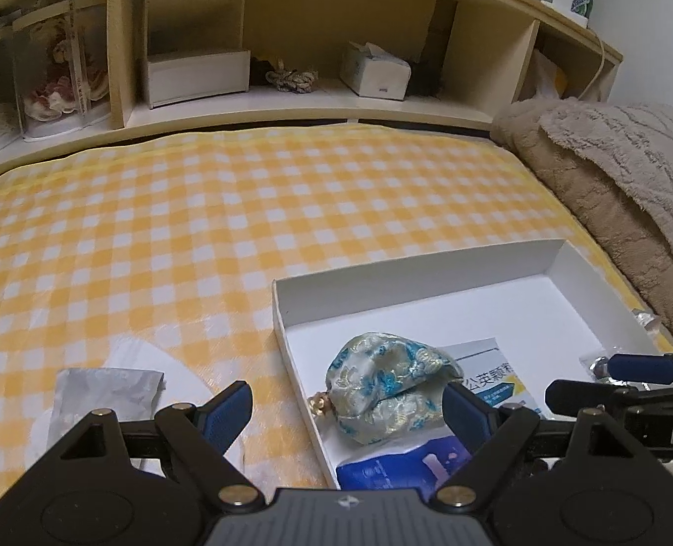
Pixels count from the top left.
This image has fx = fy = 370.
So is the small gold bead at (320, 403) further from the camera than 100 millimetres, would you say? yes
Tell me how far into the scene the silvery foil pack at (101, 398) sits, measured from the camera. 190 millimetres
From the camera's point of view, which is nearer: the point at (443, 145) or the point at (144, 327)? the point at (144, 327)
Now determine: the point at (512, 396) or the point at (55, 402), which is farther from the camera? the point at (512, 396)
what is distance of the point at (478, 392) to the camera 249 millimetres
Is the point at (87, 164) more distant from the camera than 220 millimetres? yes
Estimate the camera's range to the point at (440, 149). 543 millimetres
